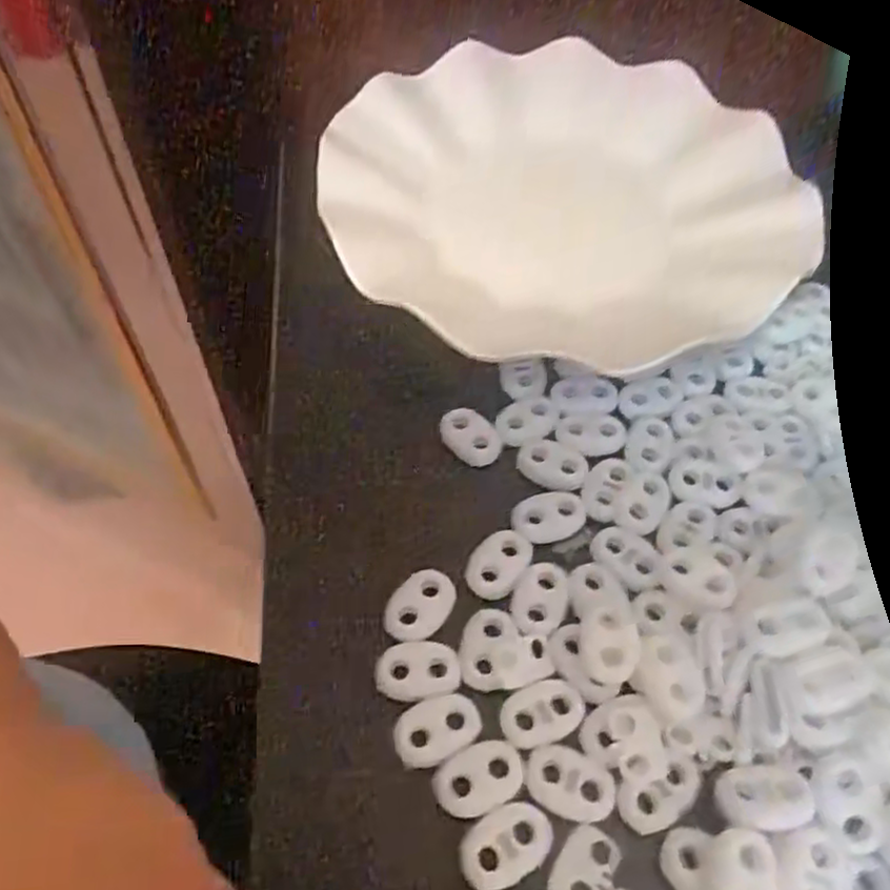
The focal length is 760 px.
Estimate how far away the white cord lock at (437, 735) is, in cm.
19.5
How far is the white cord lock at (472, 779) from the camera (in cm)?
18.8
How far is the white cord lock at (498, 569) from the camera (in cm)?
22.0
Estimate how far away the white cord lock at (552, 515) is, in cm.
22.9
